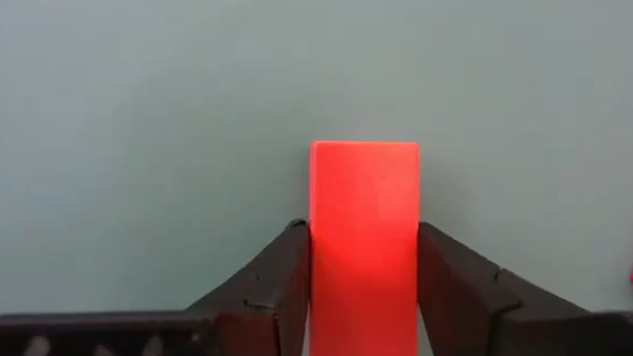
(1) How far away from the viewer does point (13, 178) sit?
1: 10 cm 2: 5 cm
Solution: 1
(2) how far away is point (40, 79) from the camera in this shot
1: 10 cm 2: 5 cm
Solution: 1
(3) What is the Euclidean distance between point (40, 79) and point (326, 239)?
1: 3 cm 2: 17 cm 3: 9 cm 4: 5 cm
Solution: 3
(4) Is it point (422, 278) or point (593, 0) that's farther from the camera?
1: point (593, 0) 2: point (422, 278)
Solution: 1
(5) From the camera, how far is point (7, 39)?
1: 10 cm 2: 21 cm
Solution: 1
(6) distance point (422, 278) and point (7, 39)
1: 23 cm 2: 13 cm
Solution: 2
